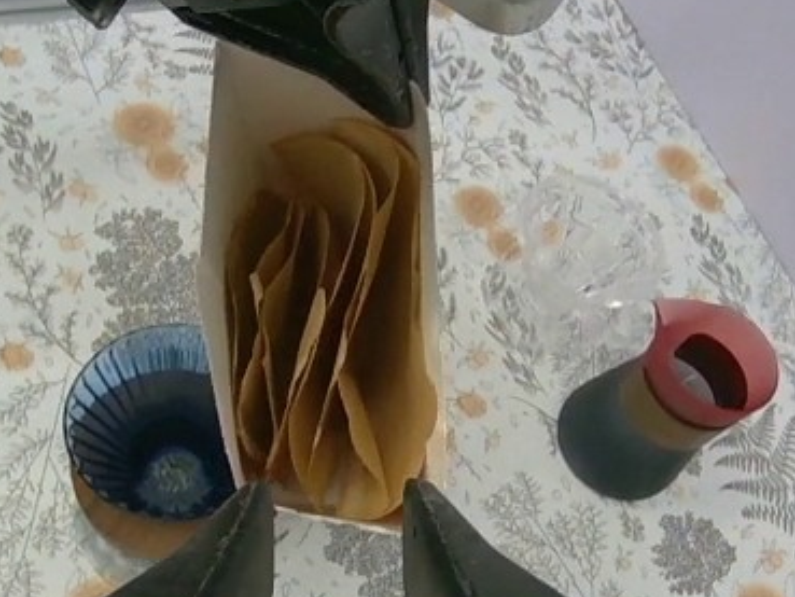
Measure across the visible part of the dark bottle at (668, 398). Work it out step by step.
True size ≈ 14.6 cm
Opposite edges: (590, 485), (744, 316)
Size in the image = sqrt((744 - 590)^2 + (485 - 316)^2) = 229 px
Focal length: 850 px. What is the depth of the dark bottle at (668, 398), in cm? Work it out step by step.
Depth = focal length * true size / size in the image = 850 * 14.6 / 229 = 54.2 cm
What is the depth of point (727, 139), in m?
0.727
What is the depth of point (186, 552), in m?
0.107
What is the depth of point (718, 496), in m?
0.593
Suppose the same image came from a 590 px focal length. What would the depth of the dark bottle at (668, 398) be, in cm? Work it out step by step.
Depth = focal length * true size / size in the image = 590 * 14.6 / 229 = 37.6 cm
